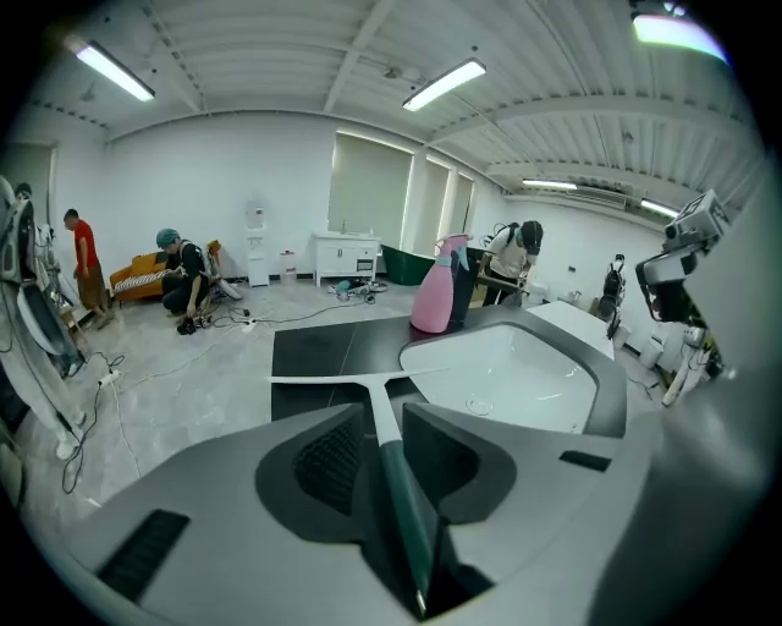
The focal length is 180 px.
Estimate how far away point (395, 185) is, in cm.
308.3
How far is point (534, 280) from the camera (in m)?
3.924
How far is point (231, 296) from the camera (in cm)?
191.6
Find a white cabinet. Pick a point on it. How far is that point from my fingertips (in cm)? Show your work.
Where the fingertips would meet: pixel (401, 399), depth ~ 11.0 cm
White cabinet: pixel (342, 259), depth ~ 275.6 cm
Ahead = object depth - fingertip depth = 275.6 - 11.0 = 264.6 cm
Right of the fingertips ~ -73.0 cm
Down from the fingertips ~ -90.6 cm
Distance = sqrt(ahead**2 + right**2 + down**2) = sqrt(264.6**2 + (-73.0)**2 + (-90.6)**2) = 289.1 cm
